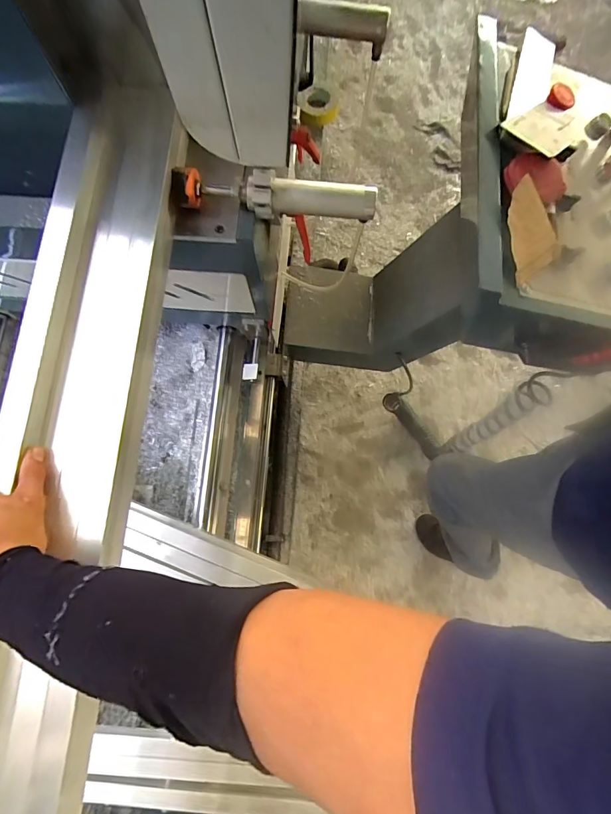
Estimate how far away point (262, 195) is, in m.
0.46
